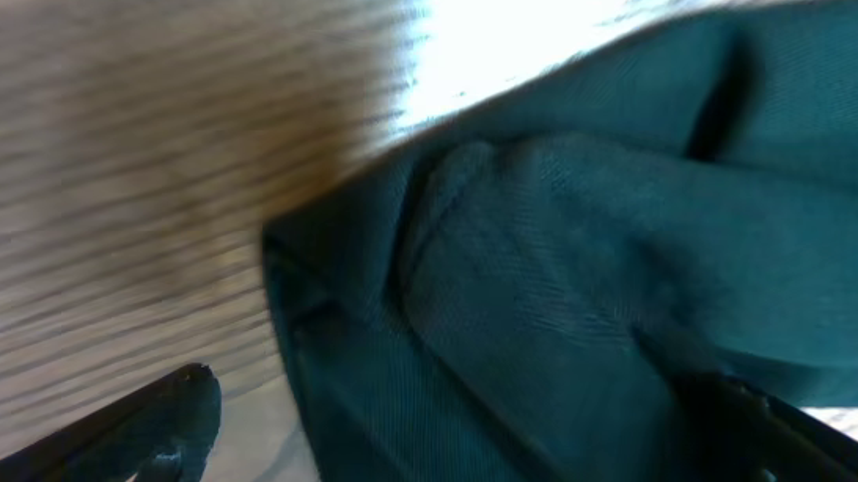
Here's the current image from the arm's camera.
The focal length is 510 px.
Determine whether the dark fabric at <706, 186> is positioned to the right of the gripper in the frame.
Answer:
Yes.
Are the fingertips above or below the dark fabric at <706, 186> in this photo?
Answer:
The fingertips appear below the dark fabric at <706, 186> in the photo.
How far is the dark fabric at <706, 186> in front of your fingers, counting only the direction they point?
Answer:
Projected onto the approach axis, the distance from the fingertips to the dark fabric at <706, 186> comes to 3.6 cm.
